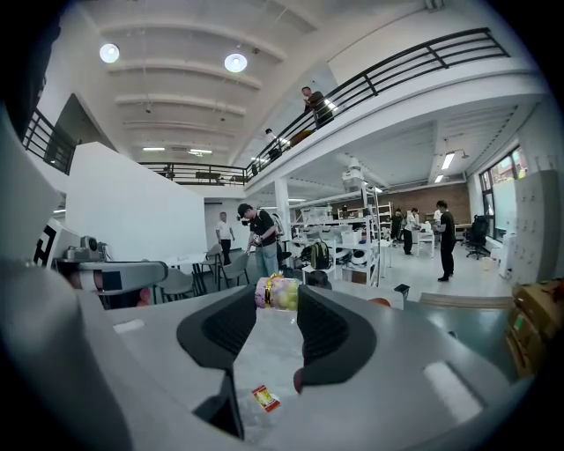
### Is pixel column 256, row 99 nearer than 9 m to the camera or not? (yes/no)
Yes.

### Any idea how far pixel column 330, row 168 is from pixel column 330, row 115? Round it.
Looks like 1.5 m.

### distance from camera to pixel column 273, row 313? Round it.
About 0.6 m.

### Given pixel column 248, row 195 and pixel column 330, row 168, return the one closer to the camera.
Pretty sure it's pixel column 330, row 168.

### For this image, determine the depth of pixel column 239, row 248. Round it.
About 5.7 m.

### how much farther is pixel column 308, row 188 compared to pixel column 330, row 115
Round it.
Roughly 2.7 m.

